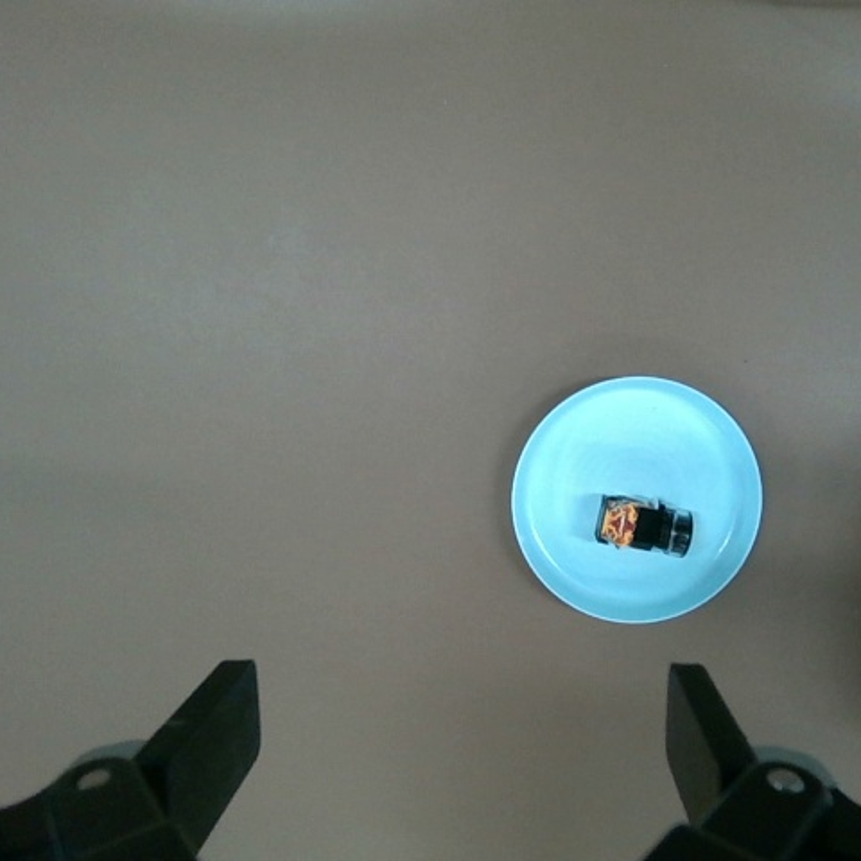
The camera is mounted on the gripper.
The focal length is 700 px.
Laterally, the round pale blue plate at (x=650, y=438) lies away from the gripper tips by 5 in to the right.
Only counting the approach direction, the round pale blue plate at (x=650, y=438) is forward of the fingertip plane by 14 in.
